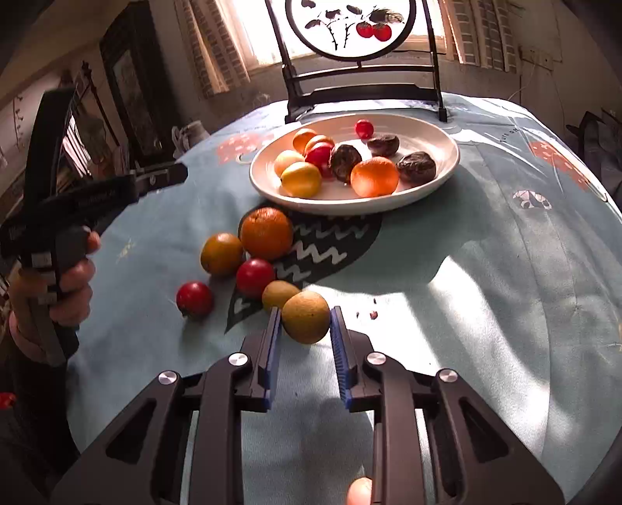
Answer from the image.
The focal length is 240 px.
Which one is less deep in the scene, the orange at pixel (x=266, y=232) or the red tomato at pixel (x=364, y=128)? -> The orange
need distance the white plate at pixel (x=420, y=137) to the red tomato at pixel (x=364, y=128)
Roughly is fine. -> 3 in
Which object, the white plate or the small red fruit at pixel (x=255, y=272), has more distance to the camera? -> The white plate
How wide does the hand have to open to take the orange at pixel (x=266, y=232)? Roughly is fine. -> 2 in
